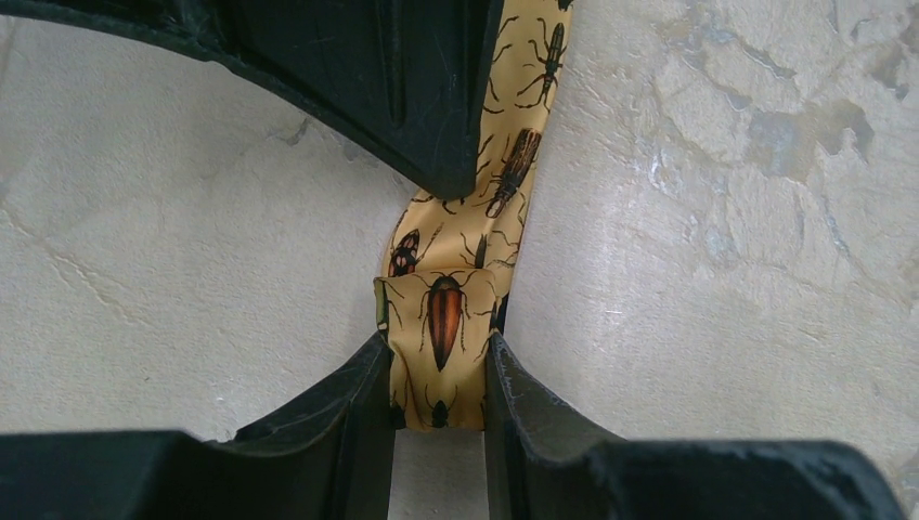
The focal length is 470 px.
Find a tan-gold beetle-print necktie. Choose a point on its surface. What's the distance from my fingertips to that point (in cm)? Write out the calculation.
Where the fingertips would meet: pixel (442, 339), depth ≈ 14.8 cm
Tan-gold beetle-print necktie: pixel (441, 286), depth ≈ 13.2 cm
Ahead = object depth - fingertip depth = 13.2 - 14.8 = -1.6 cm
Right of the fingertips ≈ 0.1 cm
Down from the fingertips ≈ -1.7 cm
Distance = sqrt(ahead^2 + right^2 + down^2) = sqrt((-1.6)^2 + 0.1^2 + (-1.7)^2) = 2.3 cm
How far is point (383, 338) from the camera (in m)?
0.128
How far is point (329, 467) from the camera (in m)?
0.065
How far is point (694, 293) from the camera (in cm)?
16.2
